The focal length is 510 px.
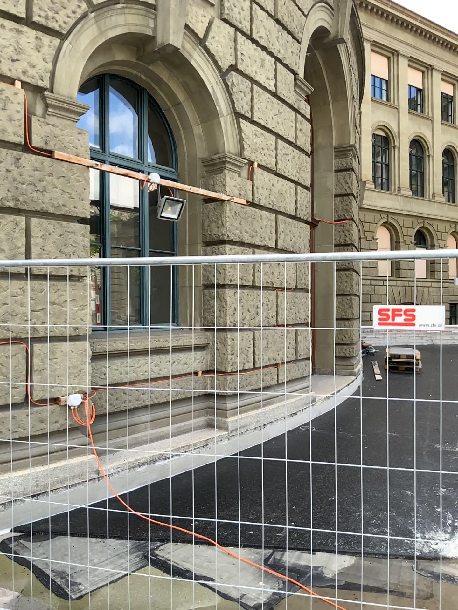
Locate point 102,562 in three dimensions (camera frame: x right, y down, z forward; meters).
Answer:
(-0.84, 1.71, 3.36)

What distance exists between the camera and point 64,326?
417cm

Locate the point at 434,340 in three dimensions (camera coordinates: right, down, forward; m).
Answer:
(0.83, 0.15, 2.06)

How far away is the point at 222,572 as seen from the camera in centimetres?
323

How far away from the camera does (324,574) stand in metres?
3.20

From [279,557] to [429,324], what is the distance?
6.59 feet

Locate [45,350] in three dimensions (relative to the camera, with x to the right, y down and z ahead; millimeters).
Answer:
(-1475, 376, 4059)

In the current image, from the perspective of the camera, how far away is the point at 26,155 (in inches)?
157

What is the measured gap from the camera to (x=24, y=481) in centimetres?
394

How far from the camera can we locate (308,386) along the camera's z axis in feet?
7.55

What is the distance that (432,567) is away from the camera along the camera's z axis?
3068 millimetres

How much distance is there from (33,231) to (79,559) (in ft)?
8.03

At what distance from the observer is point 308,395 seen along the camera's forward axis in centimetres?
225

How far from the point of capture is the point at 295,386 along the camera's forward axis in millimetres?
2311

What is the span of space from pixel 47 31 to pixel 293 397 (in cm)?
376
